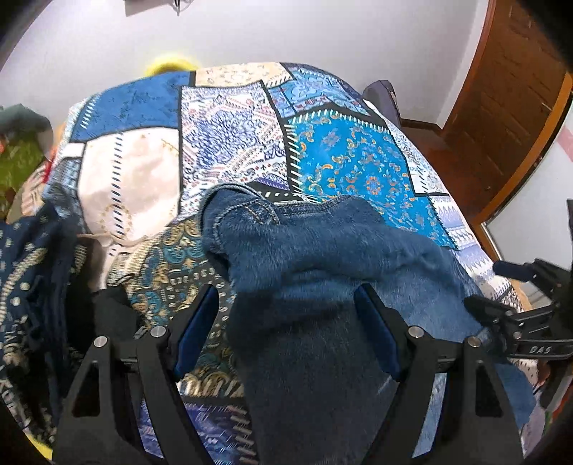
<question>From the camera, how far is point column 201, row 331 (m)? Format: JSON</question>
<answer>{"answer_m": 0.08}</answer>
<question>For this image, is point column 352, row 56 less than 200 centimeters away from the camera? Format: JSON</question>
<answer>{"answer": true}</answer>
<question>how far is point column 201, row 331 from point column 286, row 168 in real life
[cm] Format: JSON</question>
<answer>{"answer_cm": 23}</answer>
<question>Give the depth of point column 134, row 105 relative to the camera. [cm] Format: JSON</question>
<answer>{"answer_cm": 27}</answer>
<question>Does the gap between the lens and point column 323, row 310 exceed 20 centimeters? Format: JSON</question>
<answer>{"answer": false}</answer>
